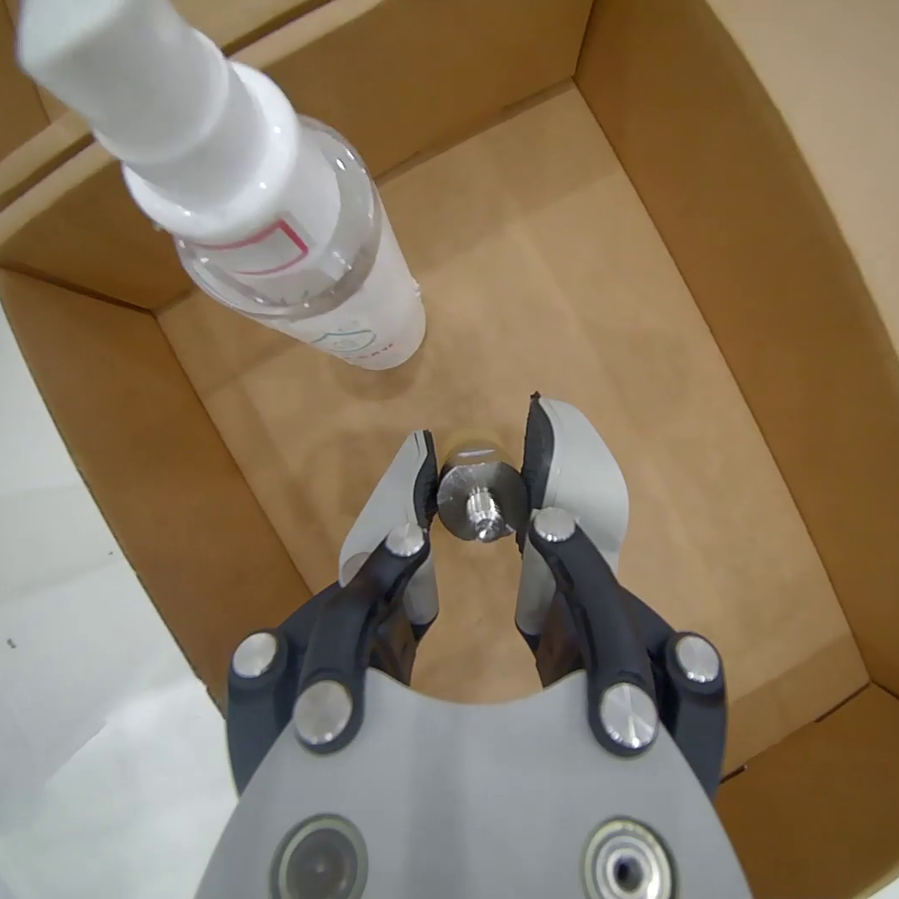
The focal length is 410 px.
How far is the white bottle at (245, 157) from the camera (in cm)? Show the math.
Actual span ≈ 2.6 cm
Opposite edges: (160, 226), (297, 116)
Span in pixels = √((297 - 160)² + (226 - 116)²) = 176 px
Distance from the camera = focal length × actual span / span in pixels = 410 × 2.6 / 176 = 6.1 cm
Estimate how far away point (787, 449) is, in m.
0.163
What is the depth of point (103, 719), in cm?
17.1
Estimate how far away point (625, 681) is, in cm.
6.0
